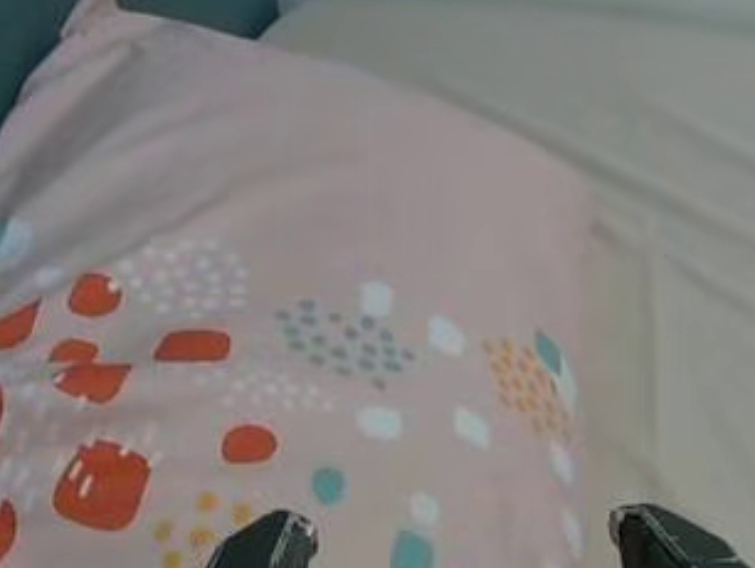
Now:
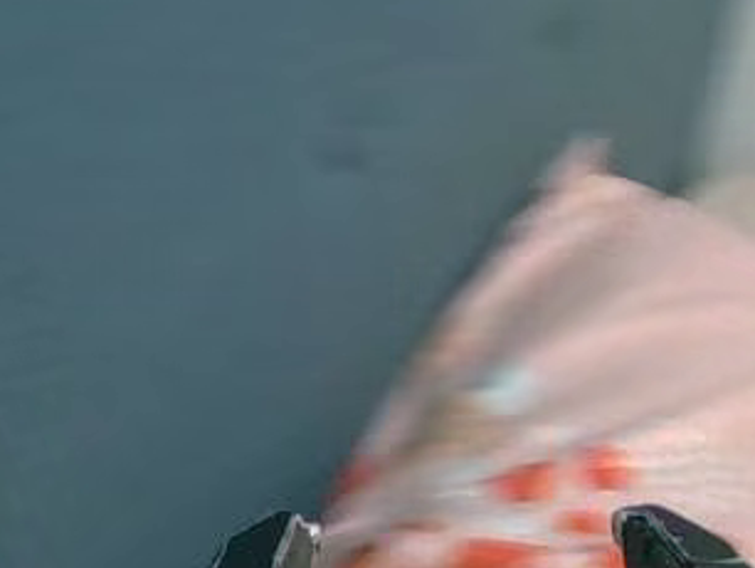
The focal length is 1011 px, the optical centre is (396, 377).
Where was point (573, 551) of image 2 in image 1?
[54, 380]
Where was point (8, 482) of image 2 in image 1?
out of view
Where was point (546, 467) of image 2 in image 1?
[36, 307]
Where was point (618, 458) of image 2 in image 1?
[107, 282]
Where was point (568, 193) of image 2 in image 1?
[86, 34]
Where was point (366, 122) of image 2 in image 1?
out of view
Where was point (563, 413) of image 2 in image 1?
[60, 254]
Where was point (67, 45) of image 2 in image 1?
out of view
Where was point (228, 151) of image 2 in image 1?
out of view
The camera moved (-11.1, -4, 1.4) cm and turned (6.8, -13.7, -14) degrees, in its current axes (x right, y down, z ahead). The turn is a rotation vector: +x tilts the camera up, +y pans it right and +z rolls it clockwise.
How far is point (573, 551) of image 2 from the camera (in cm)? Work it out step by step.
Same point in image 1: (54, 380)
Lens distortion: small
Without the rotation = (54, 380) rotated by (-6.8, 13.7, 14) degrees = (300, 446)
Parallax in x = 300 - 573 = -273 px
Pixels from centre = 300 - 396 = -96 px
Depth = (focal length · move right - pixels from centre · move ahead) / parallax = (1011 · (-11.1) - (-96) · 1.4) / (-273) = (-11222.1 - (-134.4)) / (-273) = -11087.7 / (-273) = 40.6 cm
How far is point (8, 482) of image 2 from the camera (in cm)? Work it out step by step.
Same point in image 1: out of view, so can't triangulate
Depth by eye ≈ 33.3 cm
